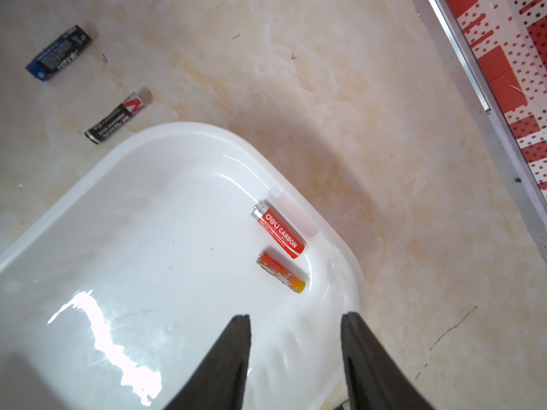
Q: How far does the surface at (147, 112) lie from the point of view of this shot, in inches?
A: About 7.1in
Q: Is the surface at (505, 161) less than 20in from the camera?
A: Yes
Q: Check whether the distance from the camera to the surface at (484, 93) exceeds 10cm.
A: Yes
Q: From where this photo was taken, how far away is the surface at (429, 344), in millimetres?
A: About 212mm
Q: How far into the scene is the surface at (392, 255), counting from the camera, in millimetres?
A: About 207mm
